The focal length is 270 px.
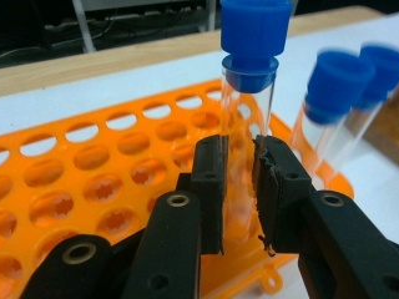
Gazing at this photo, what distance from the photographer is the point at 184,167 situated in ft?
0.466

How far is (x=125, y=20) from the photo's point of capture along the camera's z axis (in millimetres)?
1950

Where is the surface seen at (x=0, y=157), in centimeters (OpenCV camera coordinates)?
(-11.1, 0.5, 15.6)

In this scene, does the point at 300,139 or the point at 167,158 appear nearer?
the point at 300,139

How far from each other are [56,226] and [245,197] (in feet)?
0.270

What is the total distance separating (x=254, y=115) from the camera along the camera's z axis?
6.6 centimetres

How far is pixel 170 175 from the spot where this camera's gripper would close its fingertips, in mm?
38

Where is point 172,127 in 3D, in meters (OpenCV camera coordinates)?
(-0.016, -0.013, 0.163)

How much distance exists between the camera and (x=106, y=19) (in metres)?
1.903

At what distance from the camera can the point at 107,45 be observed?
1.687 m

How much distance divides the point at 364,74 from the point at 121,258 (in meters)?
0.079

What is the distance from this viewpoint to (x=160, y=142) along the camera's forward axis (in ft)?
0.498

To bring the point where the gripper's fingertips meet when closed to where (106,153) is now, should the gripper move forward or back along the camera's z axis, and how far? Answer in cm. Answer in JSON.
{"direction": "forward", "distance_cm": 3.4}

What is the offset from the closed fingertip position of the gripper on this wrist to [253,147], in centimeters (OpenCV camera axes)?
(-0.1, -0.8, -4.1)

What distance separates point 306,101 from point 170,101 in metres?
0.110

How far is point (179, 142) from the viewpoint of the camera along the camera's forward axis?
0.499 feet

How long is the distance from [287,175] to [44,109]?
0.791 feet

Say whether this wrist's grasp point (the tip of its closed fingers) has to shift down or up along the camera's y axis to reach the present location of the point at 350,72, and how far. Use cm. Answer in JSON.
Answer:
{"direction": "up", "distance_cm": 2.9}

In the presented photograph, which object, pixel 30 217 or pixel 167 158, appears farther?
pixel 167 158

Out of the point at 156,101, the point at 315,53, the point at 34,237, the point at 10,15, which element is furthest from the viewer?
the point at 10,15

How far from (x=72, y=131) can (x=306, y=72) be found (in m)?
0.254

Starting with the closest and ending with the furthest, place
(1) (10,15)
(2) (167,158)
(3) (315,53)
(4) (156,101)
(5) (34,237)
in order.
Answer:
(5) (34,237) → (2) (167,158) → (4) (156,101) → (3) (315,53) → (1) (10,15)

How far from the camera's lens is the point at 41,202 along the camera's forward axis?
125 mm

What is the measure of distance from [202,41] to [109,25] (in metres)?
1.716

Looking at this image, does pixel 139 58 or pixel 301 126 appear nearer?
pixel 301 126

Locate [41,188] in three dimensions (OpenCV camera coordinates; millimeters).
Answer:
(-73, 18, 129)

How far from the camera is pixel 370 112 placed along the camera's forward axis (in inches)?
3.76
